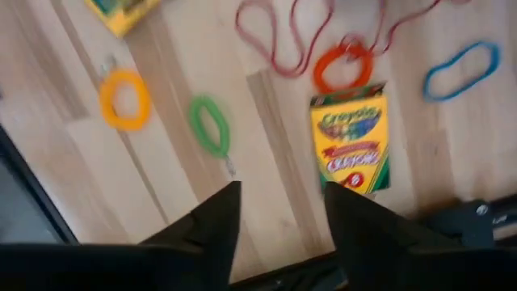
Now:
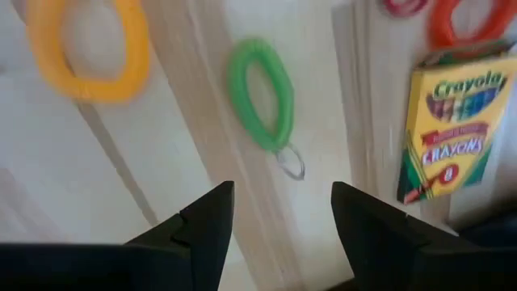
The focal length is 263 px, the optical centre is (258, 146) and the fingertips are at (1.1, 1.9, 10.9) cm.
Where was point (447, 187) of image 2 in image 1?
[358, 189]
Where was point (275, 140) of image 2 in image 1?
[219, 152]
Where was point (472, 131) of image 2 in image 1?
[364, 148]
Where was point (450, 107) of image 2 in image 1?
[339, 131]
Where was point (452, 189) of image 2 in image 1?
[363, 191]
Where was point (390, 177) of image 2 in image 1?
[311, 179]
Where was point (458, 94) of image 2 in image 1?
[343, 123]
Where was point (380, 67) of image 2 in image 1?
[285, 107]
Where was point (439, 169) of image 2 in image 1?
[344, 175]
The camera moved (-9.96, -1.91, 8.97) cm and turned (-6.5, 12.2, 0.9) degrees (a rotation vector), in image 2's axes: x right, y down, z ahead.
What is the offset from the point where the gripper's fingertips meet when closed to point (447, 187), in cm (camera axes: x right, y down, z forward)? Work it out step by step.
Same point in image 1: (358, 189)
Lens distortion: small
Without the rotation = (358, 189) rotated by (6.5, -12.2, -0.9) degrees = (297, 156)
Shift in x = 297 - 447 = -150 px
Pixels from centre = 297 - 258 = 39 px
Depth = (focal length · move right - pixels from centre · move ahead) / shift = (263 · (-9.96) - 39 · 8.97) / (-150) = (-2619.48 - 349.83) / (-150) = -2969.31 / (-150) = 19.8 cm
Right of the camera ≈ 14.4 cm
Down from the camera ≈ 3.1 cm
From the fingertips = (right, down, depth) - fingertips = (14.4, 3.1, 19.8) - (1.1, 1.9, 10.9) = (13.3, 1.2, 8.9) cm
Between the fingers? no
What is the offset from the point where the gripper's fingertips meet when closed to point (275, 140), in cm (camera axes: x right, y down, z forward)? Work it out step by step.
Same point in image 1: (219, 152)
Lens distortion: small
Without the rotation = (219, 152) rotated by (6.5, -12.2, -0.9) degrees = (158, 123)
Shift in x = 158 - 275 = -117 px
Pixels from centre = 158 - 258 = -100 px
Depth = (focal length · move right - pixels from centre · move ahead) / shift = (263 · (-9.96) - (-100) · 8.97) / (-117) = (-2619.48 - (-897)) / (-117) = -1722.48 / (-117) = 14.7 cm
Right of the camera = (x - centre x) · depth / focal length = (275 - 258) · 14.7 / 263 = 1.0 cm
Down from the camera = (y - centre y) · depth / focal length = (140 - 146) · 14.7 / 263 = -0.3 cm
From the fingertips = (right, down, depth) - fingertips = (1.0, -0.3, 14.7) - (1.1, 1.9, 10.9) = (-0.1, -2.2, 3.8) cm
Between the fingers? no
